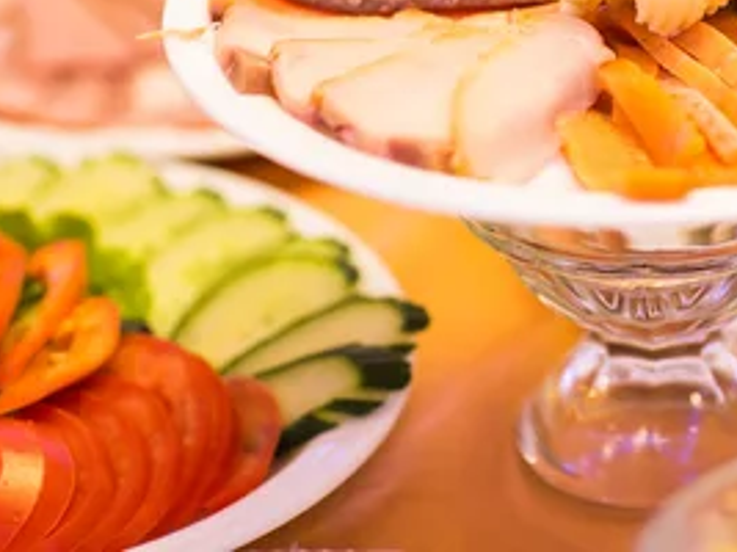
the white platter @ (556,197) distance from viewpoint: 78 cm.
lens-to-glass pedestal stand distance: 93 cm.
direct distance the glass pedestal stand @ (650,354)–the white platter @ (556,197): 15 cm.
